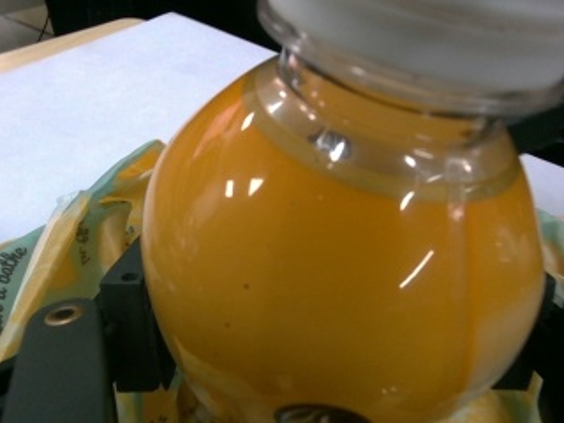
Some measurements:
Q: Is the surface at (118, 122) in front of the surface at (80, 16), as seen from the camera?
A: yep
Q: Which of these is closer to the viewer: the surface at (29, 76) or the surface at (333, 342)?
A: surface at (333, 342)
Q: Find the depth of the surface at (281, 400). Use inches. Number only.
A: 2.5
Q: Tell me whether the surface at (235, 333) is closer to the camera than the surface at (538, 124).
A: yep
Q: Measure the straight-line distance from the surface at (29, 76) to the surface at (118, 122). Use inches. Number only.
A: 3.8
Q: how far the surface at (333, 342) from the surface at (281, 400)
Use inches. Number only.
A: 0.6
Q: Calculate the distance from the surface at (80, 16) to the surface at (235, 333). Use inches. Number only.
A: 56.3
